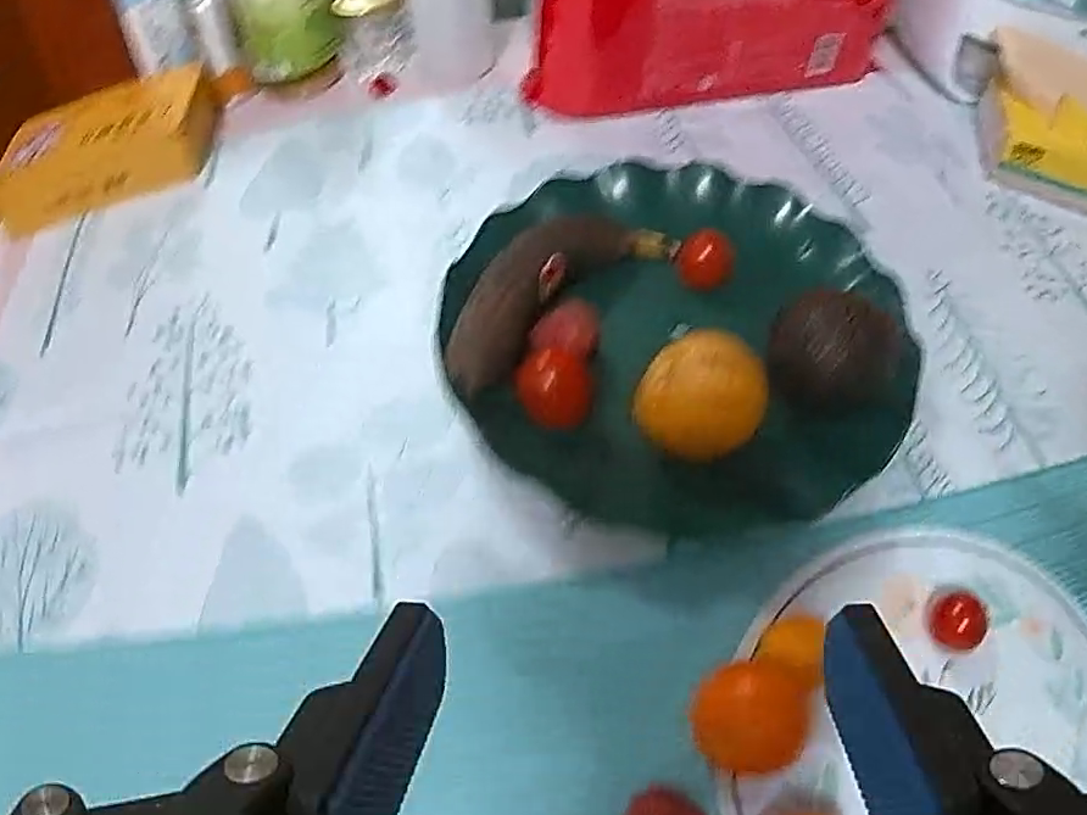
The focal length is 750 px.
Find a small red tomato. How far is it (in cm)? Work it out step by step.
Pixel: (551, 381)
Edge pixels: (554, 347), (554, 428)
Size in pixels = 428 - 347 = 81 px
Real size ~ 3.6 cm
Distance = focal length * real size / size in pixels = 750 * 3.6 / 81 = 33.3 cm
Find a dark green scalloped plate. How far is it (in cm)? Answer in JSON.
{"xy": [801, 464], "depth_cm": 34.1}
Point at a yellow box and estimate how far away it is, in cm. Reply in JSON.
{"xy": [144, 134], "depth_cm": 41.5}
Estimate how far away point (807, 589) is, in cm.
31.7
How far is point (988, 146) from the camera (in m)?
0.500
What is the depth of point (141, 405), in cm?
35.0
